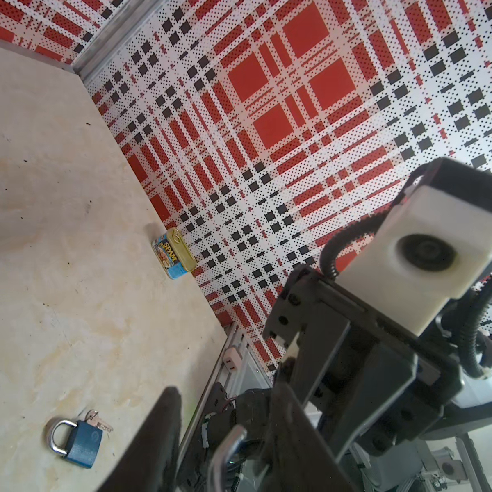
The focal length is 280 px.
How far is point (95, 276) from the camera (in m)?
0.45
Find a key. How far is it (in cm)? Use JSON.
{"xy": [93, 415], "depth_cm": 35.0}
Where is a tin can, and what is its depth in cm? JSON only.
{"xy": [177, 260], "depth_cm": 60.3}
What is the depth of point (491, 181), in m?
0.11
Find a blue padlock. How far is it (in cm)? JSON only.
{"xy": [79, 452], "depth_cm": 31.3}
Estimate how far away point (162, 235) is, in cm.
66.5
